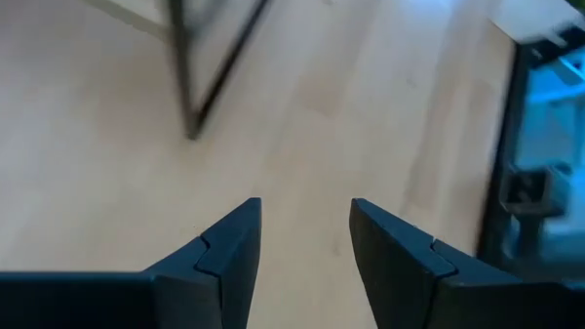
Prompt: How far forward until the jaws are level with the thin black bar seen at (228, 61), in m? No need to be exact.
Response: For the fingertips to be even with the thin black bar seen at (228, 61), the arm must advance 0.21 m.

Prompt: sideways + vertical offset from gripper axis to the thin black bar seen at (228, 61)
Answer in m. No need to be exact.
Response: In the gripper's own frame, pointing the fingers straight at the thin black bar seen at (228, 61) calls for a shift of 0.06 m to the left and 0.04 m up.

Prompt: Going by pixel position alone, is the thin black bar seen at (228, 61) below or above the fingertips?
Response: In the camera image, the thin black bar seen at (228, 61) is above the fingertips.

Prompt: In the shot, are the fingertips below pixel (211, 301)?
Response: No.

